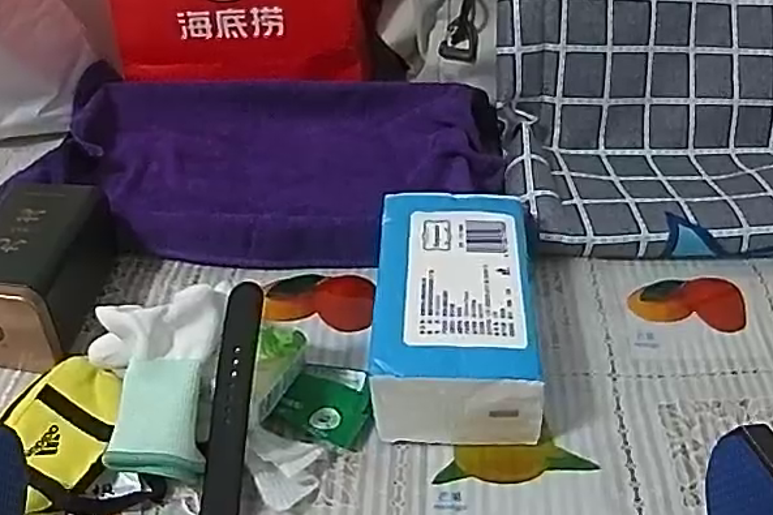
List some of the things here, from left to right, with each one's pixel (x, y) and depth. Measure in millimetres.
1. purple cloth: [239, 174], 645 mm
2. small green box: [329, 406], 441 mm
3. blue white box: [454, 350], 401 mm

